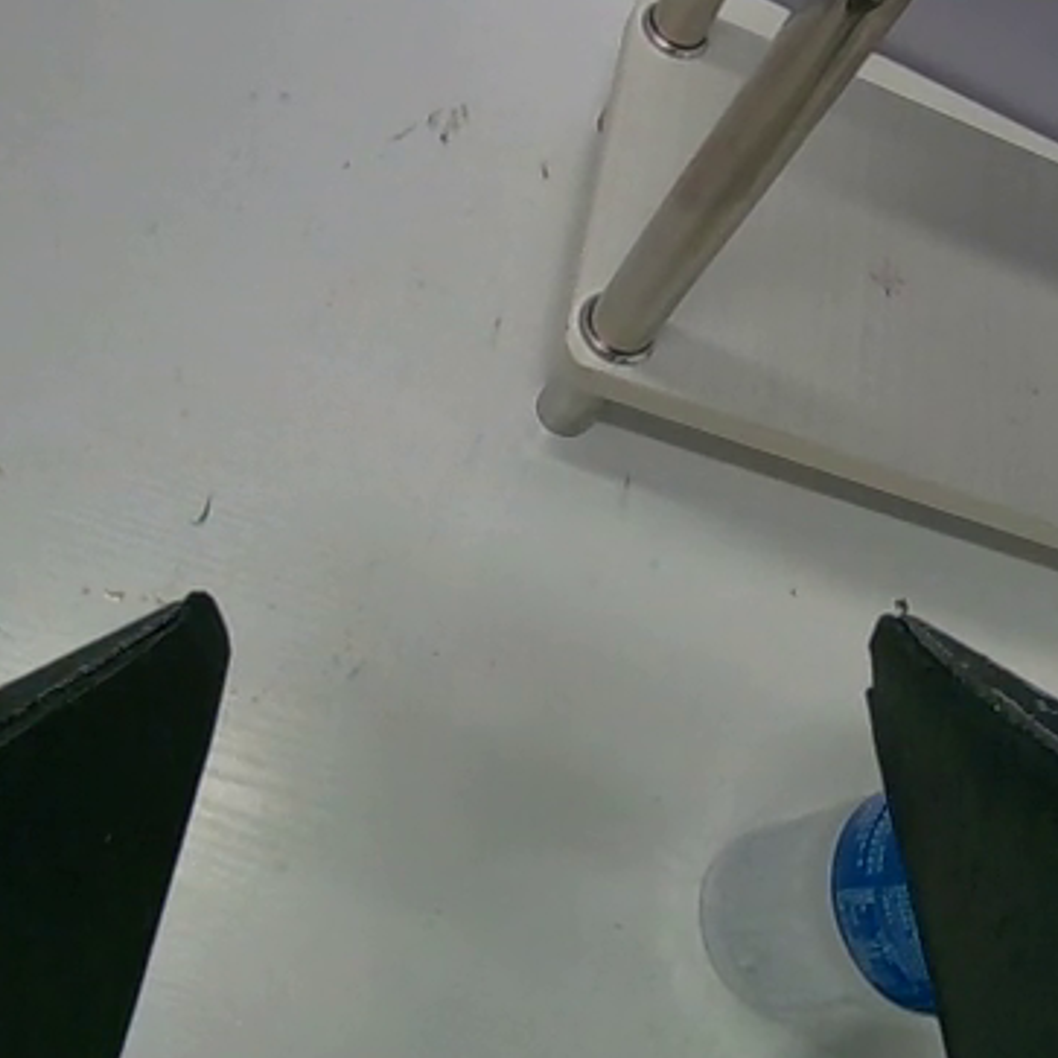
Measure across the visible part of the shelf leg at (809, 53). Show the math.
Physical size: about 2.2 cm
Opposite edges: (781, 32), (849, 83)
Size in the image = sqrt((849 - 781)^2 + (83 - 32)^2) = 85 px
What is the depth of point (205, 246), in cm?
45.2
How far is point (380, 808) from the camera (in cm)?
39.3
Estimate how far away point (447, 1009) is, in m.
0.376
